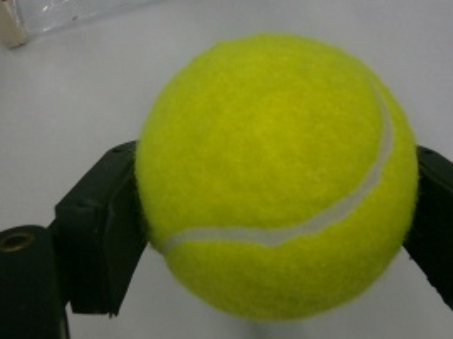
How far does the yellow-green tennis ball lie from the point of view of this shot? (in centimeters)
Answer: 6.6
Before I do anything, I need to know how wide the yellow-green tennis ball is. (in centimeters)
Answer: 5.8
